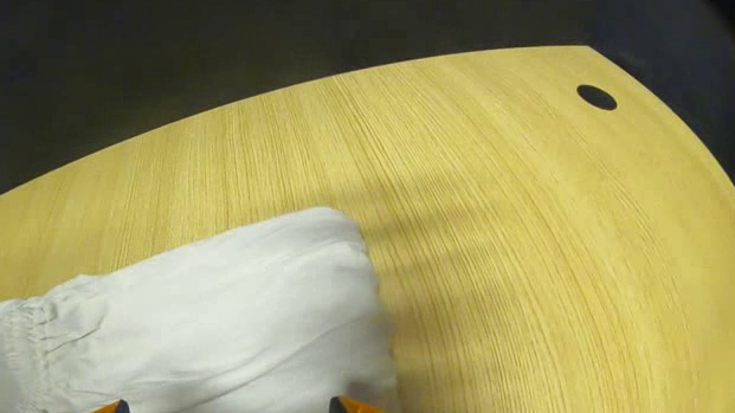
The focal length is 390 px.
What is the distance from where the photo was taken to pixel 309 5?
34.0 centimetres

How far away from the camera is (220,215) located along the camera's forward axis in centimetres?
33.0

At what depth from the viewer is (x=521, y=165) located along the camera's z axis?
343 mm

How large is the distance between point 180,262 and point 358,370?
0.163 m

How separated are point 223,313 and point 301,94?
32.4cm

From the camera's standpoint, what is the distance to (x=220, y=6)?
305 millimetres

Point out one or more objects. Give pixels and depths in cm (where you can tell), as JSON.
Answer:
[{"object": "gathered elastic waist", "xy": [28, 331]}, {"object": "trousers", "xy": [194, 344], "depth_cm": 21.4}]

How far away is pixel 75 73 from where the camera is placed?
29.3 cm

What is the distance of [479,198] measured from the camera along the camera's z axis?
31.8 cm

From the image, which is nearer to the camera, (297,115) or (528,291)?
(528,291)

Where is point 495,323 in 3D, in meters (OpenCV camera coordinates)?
(0.093, 0.083, 0.239)

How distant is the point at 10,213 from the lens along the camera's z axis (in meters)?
0.371

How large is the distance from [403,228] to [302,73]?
9.93 inches

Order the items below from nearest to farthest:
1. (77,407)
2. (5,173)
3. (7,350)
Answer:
(77,407) < (7,350) < (5,173)

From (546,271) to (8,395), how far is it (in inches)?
18.37

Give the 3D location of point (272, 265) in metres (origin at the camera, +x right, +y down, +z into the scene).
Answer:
(-0.064, 0.046, 0.250)

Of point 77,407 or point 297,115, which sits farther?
point 297,115

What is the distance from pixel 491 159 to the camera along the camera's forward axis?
35.1 centimetres
